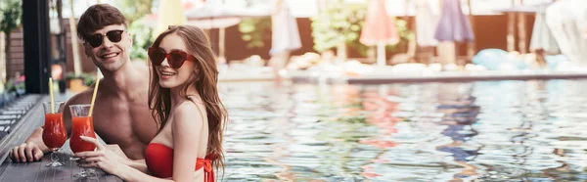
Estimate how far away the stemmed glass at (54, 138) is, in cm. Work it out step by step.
Edge pixels: (52, 102), (56, 166)
True size ≈ 19.7 cm
Apparent size = √((56 − 52)² + (166 − 102)²) = 64 px
Focal length ≈ 1040 px
Depth = focal length × true size / apparent size = 1040 × 19.7 / 64 = 320.1 cm
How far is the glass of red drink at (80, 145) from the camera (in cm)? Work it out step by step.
Edge pixels: (81, 104), (83, 177)
True size ≈ 20.4 cm
Apparent size = √((83 − 81)² + (177 − 104)²) = 73 px
Depth = focal length × true size / apparent size = 1040 × 20.4 / 73 = 290.6 cm
